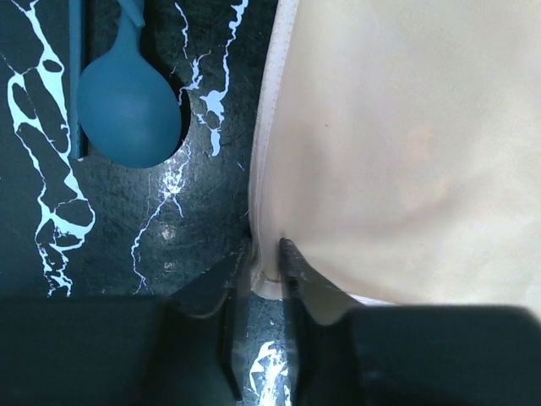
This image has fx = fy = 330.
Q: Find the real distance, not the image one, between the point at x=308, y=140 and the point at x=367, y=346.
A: 110 mm.
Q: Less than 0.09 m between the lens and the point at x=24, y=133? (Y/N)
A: N.
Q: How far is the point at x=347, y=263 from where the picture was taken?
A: 153 mm.
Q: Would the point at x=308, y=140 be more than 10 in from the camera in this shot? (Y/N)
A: N.
